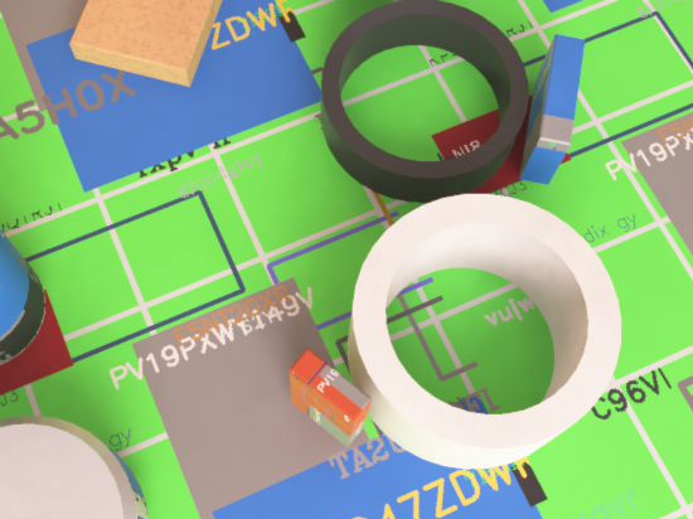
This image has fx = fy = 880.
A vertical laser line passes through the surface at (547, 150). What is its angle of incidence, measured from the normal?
90°
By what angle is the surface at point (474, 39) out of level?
90°
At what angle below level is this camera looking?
68°
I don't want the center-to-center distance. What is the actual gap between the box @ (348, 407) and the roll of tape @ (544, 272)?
0.005m
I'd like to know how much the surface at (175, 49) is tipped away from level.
0°
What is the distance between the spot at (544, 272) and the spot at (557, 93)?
0.079m
